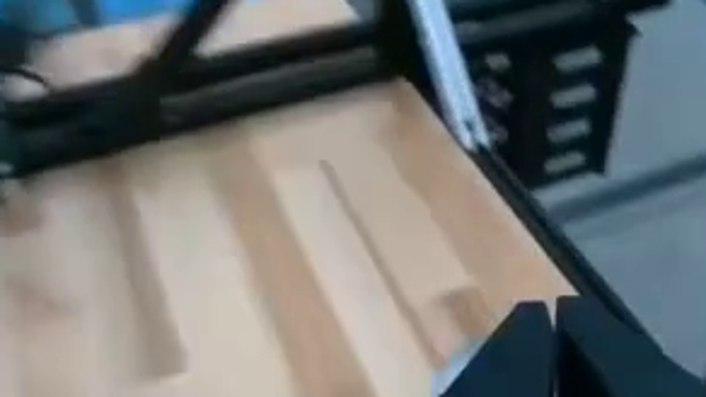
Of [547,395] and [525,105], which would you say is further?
[525,105]

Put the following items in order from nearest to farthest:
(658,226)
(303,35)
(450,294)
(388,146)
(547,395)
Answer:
(547,395) < (450,294) < (388,146) < (303,35) < (658,226)

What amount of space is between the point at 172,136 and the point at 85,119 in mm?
62

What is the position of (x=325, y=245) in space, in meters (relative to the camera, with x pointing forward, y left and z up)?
(0.532, 0.016, -0.031)

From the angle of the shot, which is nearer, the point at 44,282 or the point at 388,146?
the point at 44,282

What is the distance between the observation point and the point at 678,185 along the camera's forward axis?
5.721 ft

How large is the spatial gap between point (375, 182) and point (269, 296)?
4.84 inches

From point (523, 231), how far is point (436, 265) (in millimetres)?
67

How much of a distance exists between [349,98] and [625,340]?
57.9 cm

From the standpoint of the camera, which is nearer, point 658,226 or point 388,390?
point 388,390

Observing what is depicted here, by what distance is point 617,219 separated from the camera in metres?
1.676

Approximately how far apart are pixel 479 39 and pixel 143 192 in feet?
0.992

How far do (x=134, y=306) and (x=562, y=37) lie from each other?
43.4 cm

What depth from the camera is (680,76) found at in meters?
2.065

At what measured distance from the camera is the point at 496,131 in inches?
29.13

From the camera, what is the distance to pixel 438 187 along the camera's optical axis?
0.566 m

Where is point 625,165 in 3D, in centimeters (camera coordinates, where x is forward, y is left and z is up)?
(180.9, -65.3, 7.8)

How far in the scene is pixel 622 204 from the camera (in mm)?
1709

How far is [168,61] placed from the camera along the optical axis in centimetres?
62.1

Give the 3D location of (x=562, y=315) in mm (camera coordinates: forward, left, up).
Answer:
(97, -27, -15)

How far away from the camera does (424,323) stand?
47.7cm

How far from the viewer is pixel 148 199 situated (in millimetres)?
583

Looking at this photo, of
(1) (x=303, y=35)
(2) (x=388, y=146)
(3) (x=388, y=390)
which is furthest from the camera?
(1) (x=303, y=35)
